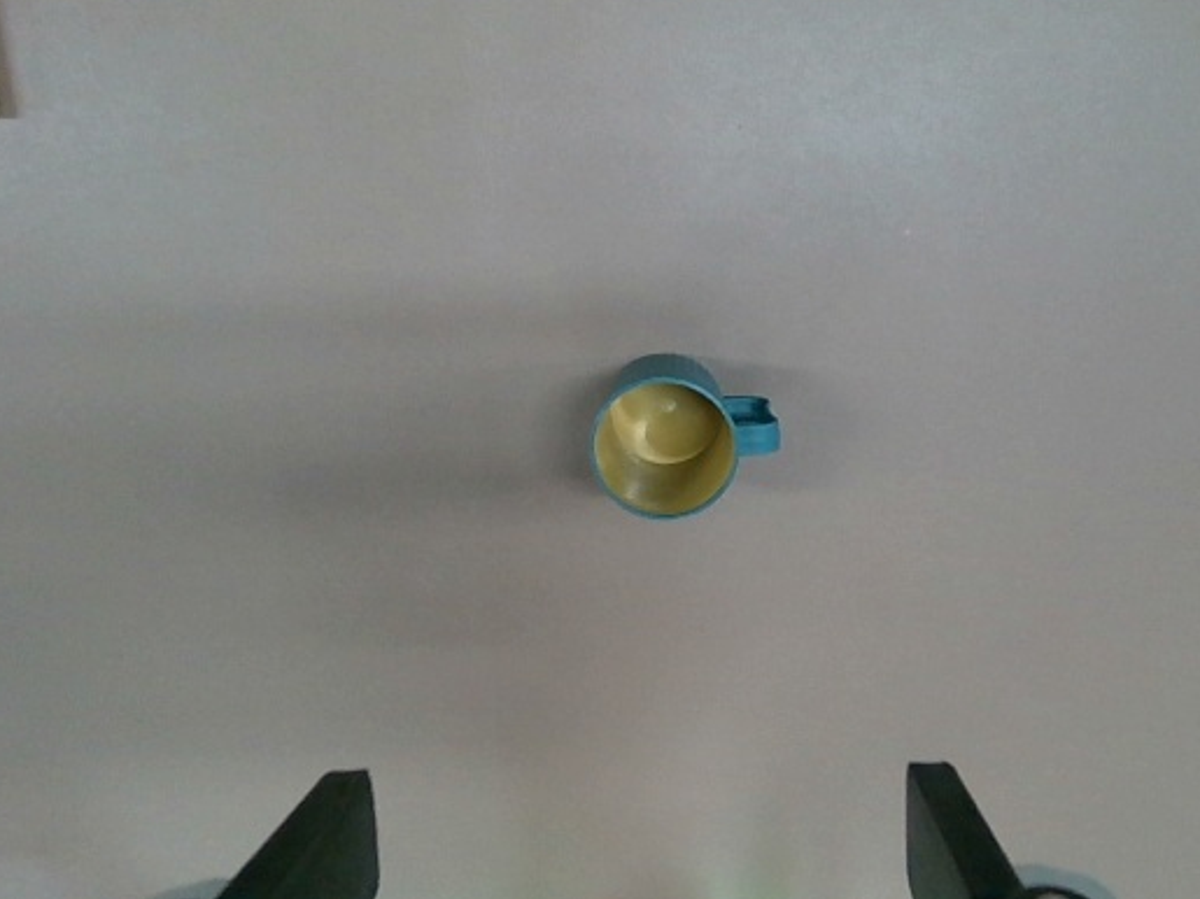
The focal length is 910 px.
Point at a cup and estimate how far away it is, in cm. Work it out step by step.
Pixel: (667, 443)
Endpoints: (641, 514), (714, 381)
Apparent size = sqrt((714 - 641)^2 + (514 - 381)^2) = 152 px
Real size: about 9.1 cm
Depth = focal length * real size / apparent size = 910 * 9.1 / 152 = 54.5 cm
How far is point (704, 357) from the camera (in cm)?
57.6
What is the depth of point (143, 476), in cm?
59.6
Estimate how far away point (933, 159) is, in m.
0.54
